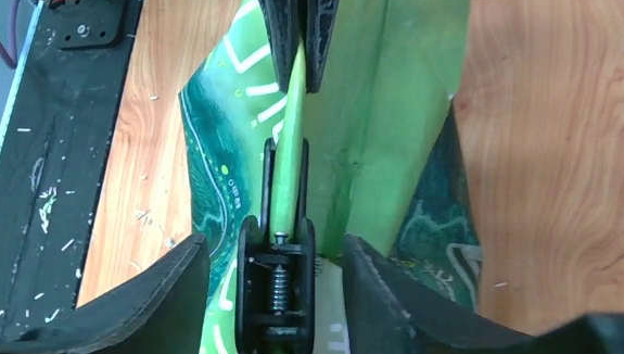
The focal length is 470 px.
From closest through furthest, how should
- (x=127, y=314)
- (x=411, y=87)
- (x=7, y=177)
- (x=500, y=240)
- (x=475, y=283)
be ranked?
(x=127, y=314), (x=411, y=87), (x=475, y=283), (x=500, y=240), (x=7, y=177)

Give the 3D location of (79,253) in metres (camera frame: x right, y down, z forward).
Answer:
(-0.187, 0.062, 0.359)

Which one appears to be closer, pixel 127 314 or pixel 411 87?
pixel 127 314

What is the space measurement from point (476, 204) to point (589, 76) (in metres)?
0.108

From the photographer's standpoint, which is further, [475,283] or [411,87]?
[475,283]

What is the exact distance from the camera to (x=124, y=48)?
0.415 meters

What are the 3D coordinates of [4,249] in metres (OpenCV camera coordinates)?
(-0.262, 0.062, 0.373)

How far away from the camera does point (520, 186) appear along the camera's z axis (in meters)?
0.299

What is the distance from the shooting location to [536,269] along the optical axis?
281 mm

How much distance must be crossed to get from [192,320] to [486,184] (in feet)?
0.768

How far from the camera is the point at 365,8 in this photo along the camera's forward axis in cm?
18.8

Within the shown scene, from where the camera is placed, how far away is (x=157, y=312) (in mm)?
86

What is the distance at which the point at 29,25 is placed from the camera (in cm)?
45.3

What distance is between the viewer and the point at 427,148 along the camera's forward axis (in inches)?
7.39

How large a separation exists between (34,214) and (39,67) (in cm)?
14.8

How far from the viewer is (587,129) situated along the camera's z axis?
300 millimetres

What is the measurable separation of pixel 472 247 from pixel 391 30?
0.361 feet

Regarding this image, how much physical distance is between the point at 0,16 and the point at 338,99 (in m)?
0.467

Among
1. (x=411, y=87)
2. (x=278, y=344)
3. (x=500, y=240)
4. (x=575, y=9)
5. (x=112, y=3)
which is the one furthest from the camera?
(x=112, y=3)

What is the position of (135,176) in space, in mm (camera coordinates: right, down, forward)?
(-145, 0, 370)

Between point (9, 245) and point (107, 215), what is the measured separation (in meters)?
0.097

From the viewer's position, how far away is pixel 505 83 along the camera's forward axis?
1.057ft

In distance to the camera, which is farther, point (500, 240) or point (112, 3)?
point (112, 3)
